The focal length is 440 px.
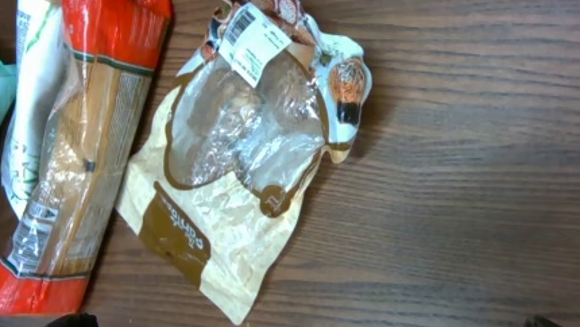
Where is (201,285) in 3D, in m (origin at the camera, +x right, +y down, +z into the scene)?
(-0.068, 0.095, 0.339)

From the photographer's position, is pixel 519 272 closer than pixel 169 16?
Yes

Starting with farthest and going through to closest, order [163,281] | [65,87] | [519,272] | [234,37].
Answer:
1. [163,281]
2. [65,87]
3. [234,37]
4. [519,272]

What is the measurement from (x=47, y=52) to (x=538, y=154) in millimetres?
353

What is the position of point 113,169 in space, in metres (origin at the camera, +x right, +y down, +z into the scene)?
(-0.140, 0.005, 0.352)

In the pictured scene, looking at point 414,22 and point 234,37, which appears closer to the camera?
point 414,22

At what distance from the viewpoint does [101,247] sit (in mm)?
389

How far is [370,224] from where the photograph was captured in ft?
0.94

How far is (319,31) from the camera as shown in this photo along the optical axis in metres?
0.27

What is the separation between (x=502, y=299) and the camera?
0.843 ft

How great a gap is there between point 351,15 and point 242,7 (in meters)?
0.07

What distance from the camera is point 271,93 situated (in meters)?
0.28

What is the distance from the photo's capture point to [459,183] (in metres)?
0.26

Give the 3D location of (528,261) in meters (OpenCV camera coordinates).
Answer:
(0.140, 0.058, 0.250)

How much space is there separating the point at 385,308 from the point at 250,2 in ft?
0.74

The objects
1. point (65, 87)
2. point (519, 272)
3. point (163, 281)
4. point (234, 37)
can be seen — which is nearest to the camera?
point (519, 272)

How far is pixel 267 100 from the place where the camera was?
279mm

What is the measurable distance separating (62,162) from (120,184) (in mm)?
51

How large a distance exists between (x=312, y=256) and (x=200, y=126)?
12.1 cm

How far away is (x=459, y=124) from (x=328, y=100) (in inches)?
3.18

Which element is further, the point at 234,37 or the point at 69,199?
the point at 69,199

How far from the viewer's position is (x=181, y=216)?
1.049 feet

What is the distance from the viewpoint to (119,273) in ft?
1.25
